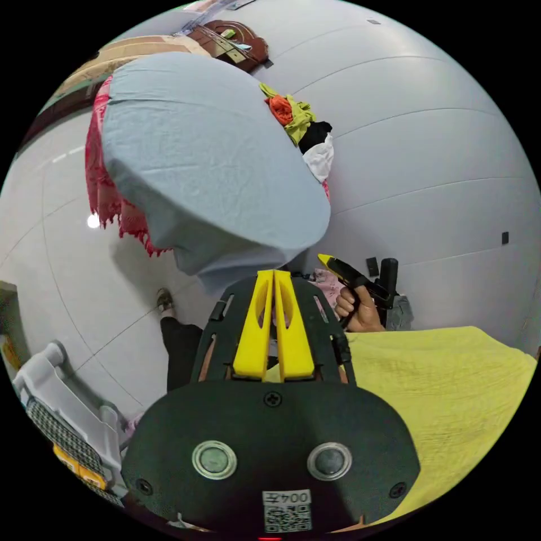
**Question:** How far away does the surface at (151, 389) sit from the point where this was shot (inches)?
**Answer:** 28.9 inches

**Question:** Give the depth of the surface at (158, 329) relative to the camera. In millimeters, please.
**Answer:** 863 millimeters

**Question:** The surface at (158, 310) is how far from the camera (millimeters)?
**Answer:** 881 millimeters

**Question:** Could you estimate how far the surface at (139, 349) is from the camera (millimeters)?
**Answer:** 747 millimeters

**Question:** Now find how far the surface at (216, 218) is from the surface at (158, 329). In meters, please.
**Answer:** 0.962 meters

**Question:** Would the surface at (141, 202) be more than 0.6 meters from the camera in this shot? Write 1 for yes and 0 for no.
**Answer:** 0

